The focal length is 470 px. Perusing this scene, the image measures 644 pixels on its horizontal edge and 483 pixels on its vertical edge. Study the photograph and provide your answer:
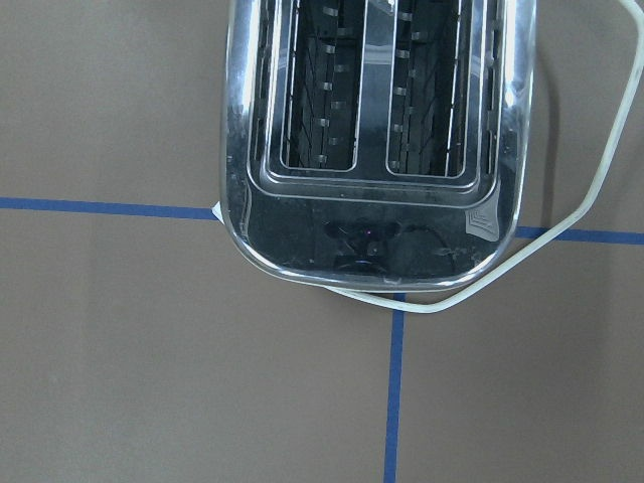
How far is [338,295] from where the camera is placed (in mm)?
407

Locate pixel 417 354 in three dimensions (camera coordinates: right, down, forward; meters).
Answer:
(0.082, 0.095, 0.401)

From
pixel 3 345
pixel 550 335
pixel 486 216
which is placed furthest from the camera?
pixel 3 345

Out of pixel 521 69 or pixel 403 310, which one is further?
pixel 403 310

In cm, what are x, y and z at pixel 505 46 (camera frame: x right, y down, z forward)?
(9.0, -9.6, 22.8)

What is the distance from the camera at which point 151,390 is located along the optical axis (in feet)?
1.353

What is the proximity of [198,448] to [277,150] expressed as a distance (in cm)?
29.8

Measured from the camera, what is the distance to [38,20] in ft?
1.425

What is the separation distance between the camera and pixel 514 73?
0.227 m

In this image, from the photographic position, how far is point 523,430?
0.393m

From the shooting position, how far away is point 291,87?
258mm

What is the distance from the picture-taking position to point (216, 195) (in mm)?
417

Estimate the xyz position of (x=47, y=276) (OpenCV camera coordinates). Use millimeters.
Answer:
(-249, 30, 423)

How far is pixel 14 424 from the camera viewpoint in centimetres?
41.8

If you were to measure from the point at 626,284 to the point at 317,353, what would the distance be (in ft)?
0.881

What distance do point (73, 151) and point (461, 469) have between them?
1.451 feet

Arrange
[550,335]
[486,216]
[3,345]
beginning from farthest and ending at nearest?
[3,345]
[550,335]
[486,216]

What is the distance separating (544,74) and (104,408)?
48.5 cm

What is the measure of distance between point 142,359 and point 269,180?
26.4 centimetres

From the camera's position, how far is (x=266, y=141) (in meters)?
0.232

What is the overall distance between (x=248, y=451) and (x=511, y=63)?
0.358 meters

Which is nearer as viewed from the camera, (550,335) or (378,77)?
(378,77)

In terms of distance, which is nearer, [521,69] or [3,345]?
[521,69]
